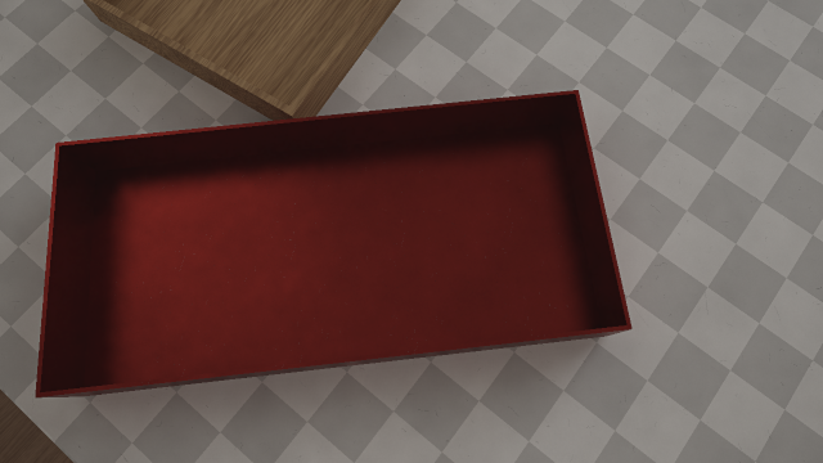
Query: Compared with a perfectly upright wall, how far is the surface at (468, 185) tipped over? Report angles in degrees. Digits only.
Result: 90
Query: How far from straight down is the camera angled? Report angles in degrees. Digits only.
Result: 16
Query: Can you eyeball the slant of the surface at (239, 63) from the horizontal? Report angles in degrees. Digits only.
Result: 0
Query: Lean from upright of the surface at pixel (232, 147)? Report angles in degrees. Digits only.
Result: 0
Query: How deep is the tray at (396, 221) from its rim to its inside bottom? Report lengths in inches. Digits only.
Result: 1.5
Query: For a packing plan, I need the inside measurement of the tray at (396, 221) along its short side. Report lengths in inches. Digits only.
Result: 5.7
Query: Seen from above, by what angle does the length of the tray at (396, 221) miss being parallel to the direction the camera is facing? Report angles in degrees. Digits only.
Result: 84
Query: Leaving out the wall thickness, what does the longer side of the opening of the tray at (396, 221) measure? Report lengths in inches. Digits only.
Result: 12.5
